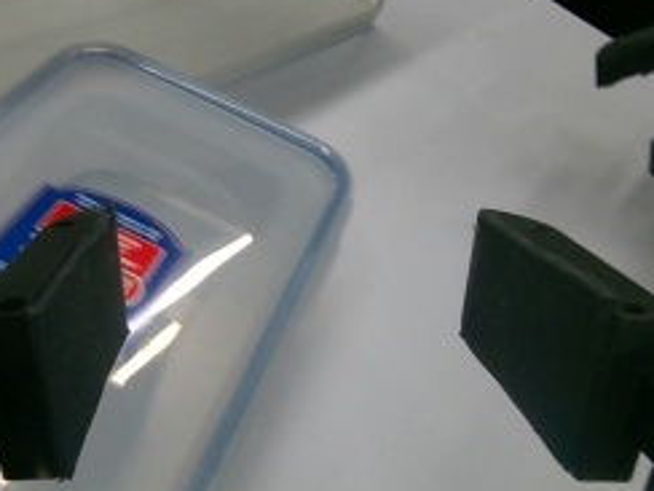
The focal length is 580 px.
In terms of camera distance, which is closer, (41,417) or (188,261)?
(41,417)

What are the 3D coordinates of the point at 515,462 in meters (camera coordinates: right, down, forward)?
(0.078, 0.091, 0.251)

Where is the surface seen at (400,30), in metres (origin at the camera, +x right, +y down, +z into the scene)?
(0.052, -0.157, 0.441)

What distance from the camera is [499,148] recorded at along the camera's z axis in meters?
0.39

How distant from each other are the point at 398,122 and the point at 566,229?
0.390ft

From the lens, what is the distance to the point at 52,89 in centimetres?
29.0

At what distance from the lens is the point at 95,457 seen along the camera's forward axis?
19.3cm

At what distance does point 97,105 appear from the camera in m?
0.29

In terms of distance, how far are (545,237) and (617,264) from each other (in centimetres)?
29.0

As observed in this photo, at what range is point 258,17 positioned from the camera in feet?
1.22

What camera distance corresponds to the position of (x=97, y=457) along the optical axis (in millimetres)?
193

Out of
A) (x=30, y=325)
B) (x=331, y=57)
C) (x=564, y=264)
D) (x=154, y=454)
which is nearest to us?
(x=30, y=325)

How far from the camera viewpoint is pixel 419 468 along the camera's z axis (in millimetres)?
234

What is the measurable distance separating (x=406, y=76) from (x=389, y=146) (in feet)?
0.25

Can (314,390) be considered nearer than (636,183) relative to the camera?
Yes

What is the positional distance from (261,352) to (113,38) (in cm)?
20.8

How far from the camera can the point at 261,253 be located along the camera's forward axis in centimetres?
27.3

